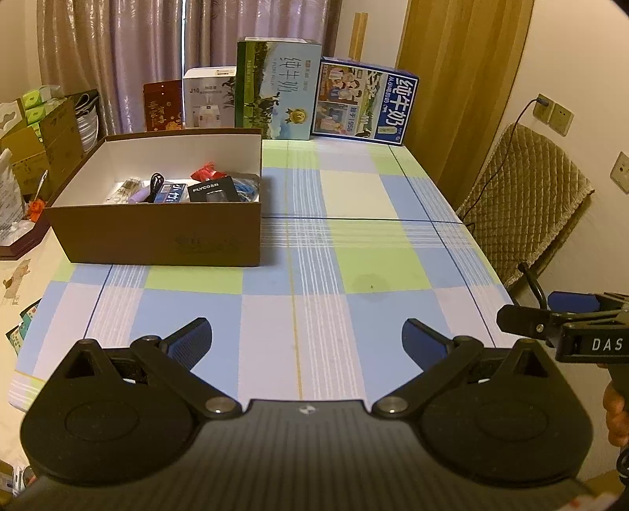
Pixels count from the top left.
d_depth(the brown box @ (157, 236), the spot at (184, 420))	31.8 cm.
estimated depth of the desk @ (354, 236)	51.8 cm.
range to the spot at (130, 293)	36.6 cm.
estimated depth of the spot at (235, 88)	62.8 cm.
